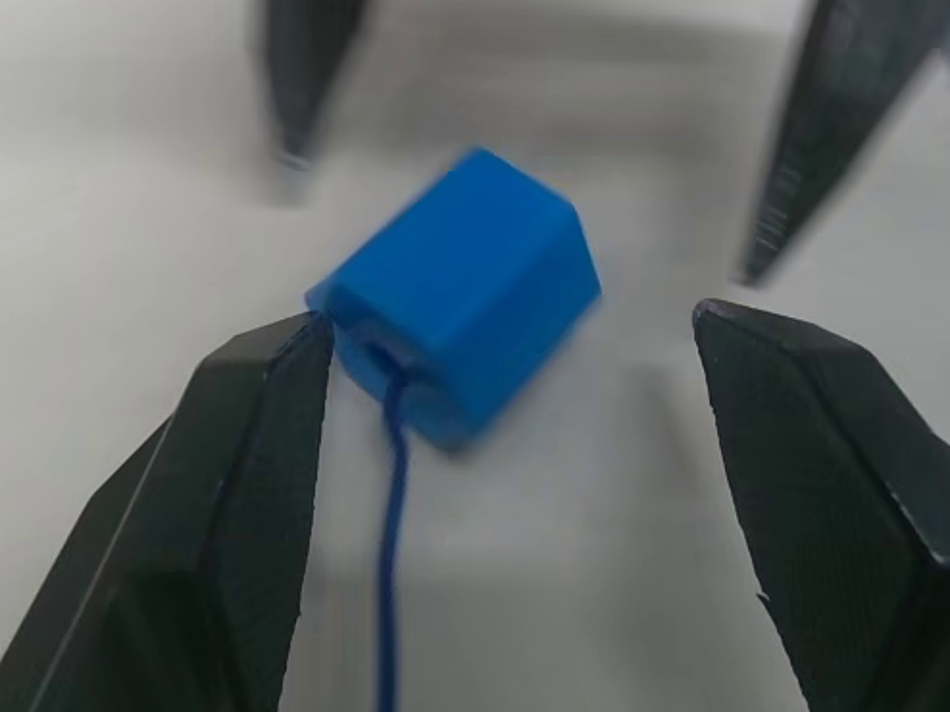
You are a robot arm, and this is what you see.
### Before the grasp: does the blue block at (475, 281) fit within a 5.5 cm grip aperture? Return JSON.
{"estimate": true}

